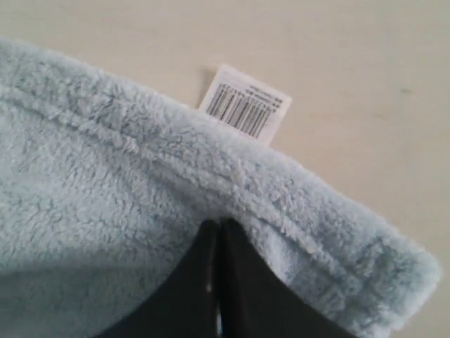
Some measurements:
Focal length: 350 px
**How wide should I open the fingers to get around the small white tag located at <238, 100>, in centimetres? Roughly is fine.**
Roughly 2 centimetres.

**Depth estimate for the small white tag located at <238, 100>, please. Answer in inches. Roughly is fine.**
Roughly 5 inches.

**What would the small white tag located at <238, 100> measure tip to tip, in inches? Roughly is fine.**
Roughly 1 inch.

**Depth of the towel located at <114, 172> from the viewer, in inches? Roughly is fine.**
Roughly 5 inches.

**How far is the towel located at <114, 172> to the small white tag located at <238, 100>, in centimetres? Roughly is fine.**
Roughly 5 centimetres.

